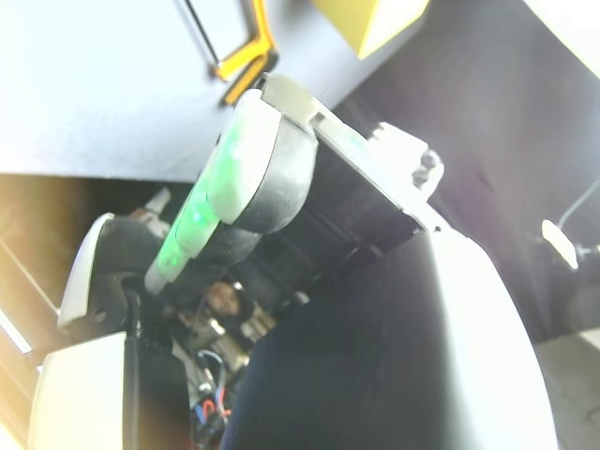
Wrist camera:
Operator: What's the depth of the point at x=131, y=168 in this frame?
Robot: 0.429 meters
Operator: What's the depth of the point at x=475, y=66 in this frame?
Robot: 0.636 meters
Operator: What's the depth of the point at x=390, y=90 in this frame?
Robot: 0.856 meters
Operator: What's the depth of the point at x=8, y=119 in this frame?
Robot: 0.247 meters
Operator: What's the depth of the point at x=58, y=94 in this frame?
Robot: 0.262 meters
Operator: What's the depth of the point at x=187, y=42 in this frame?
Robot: 0.316 meters
